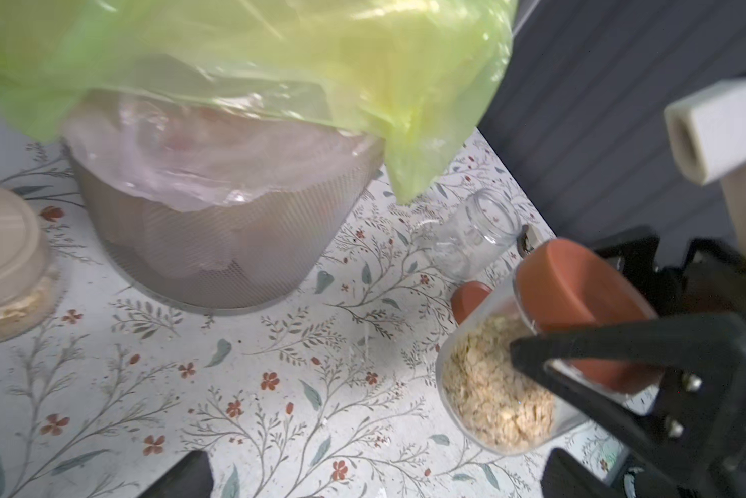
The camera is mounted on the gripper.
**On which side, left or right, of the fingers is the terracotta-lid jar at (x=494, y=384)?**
Right

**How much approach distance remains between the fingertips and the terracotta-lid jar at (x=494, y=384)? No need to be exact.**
About 0.08 m

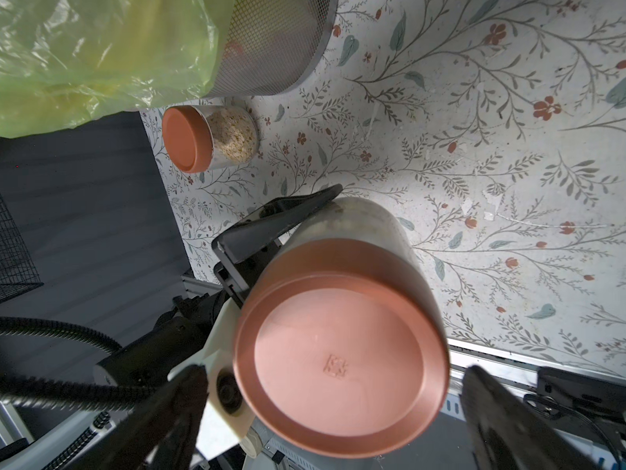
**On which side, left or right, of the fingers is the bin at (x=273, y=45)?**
Left

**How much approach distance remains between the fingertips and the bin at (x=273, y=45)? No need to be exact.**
About 0.25 m

